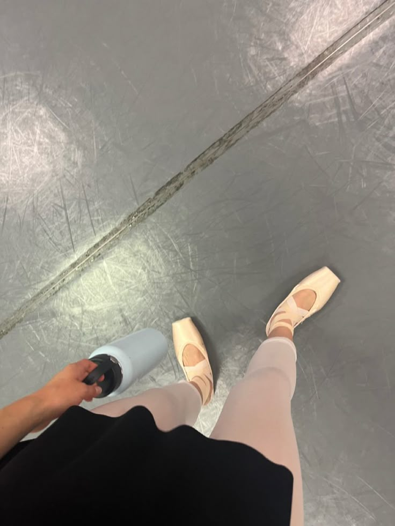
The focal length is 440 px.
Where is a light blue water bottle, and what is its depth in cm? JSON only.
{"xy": [126, 361], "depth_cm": 91.2}
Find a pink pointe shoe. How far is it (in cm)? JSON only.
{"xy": [200, 368], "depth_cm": 102.4}
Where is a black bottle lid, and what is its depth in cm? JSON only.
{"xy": [108, 373], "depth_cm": 85.9}
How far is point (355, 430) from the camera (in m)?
1.006
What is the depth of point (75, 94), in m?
1.078
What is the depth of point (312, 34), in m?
0.978
